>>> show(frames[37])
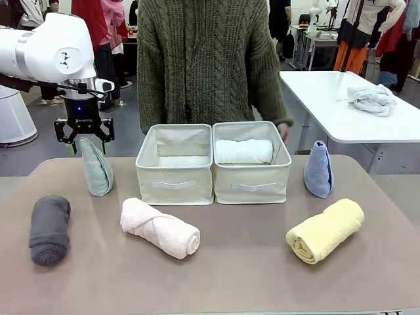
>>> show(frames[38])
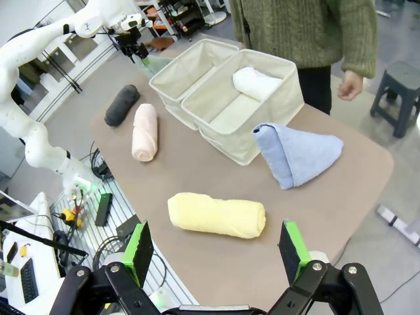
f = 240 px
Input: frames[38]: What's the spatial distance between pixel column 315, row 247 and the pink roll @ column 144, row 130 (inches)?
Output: 24.3 inches
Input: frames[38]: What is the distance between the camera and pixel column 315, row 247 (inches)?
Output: 18.3 inches
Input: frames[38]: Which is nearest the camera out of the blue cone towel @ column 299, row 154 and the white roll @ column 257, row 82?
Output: the blue cone towel
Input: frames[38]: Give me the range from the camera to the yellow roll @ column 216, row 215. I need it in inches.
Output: 20.4 inches
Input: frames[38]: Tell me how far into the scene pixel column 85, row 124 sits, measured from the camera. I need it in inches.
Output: 114.6 inches
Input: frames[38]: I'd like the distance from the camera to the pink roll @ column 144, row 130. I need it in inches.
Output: 30.2 inches
